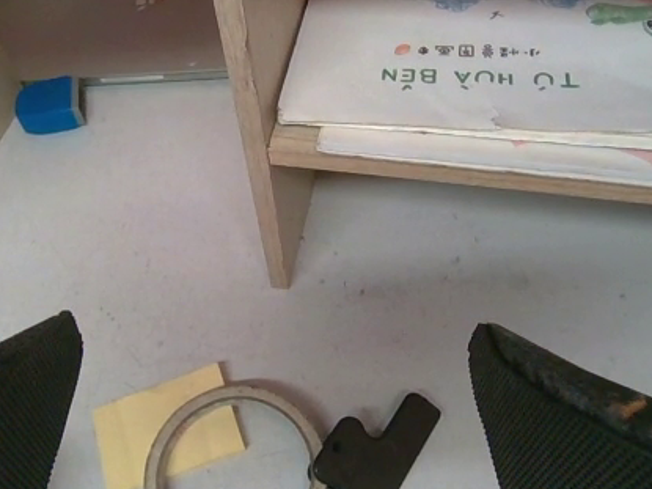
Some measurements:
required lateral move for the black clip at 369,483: Right.
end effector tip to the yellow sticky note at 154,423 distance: 215 mm.
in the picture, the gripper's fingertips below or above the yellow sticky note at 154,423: Above.
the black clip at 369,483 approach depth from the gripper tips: 30 mm.
